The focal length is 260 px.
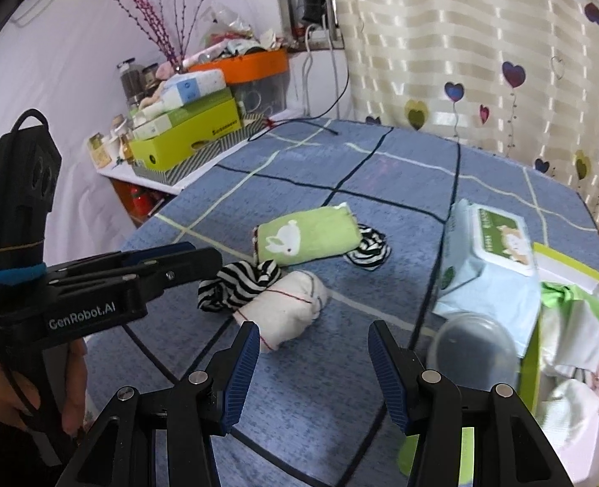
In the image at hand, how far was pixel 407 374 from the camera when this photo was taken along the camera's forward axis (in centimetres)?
7.5

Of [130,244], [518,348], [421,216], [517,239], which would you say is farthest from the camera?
[130,244]

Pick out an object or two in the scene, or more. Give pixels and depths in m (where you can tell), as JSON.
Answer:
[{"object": "clear round container", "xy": [474, 348]}, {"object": "white rabbit", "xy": [285, 240], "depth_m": 0.267}, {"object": "rolled white sock", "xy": [286, 311], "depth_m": 0.198}, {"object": "green lid", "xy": [409, 457]}, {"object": "black-and-white striped sock", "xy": [238, 284], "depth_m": 0.217}]

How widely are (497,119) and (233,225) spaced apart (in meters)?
0.639

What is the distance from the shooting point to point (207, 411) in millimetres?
63

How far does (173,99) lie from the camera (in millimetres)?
471

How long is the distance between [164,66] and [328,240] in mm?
957

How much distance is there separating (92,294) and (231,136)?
57.1 centimetres

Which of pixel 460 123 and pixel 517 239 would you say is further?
pixel 460 123

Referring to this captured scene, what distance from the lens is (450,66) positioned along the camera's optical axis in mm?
388

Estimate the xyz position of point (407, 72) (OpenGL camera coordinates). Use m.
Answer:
(0.240, 0.398, -0.458)

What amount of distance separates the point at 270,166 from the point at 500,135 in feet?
1.860

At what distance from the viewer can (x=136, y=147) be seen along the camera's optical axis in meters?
0.513

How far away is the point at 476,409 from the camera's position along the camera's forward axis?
5.4 cm

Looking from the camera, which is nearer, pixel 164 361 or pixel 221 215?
pixel 164 361

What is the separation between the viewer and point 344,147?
475 mm

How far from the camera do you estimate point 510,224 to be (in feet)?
0.642

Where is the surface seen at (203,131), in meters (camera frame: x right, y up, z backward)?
(-0.239, 0.278, -0.565)
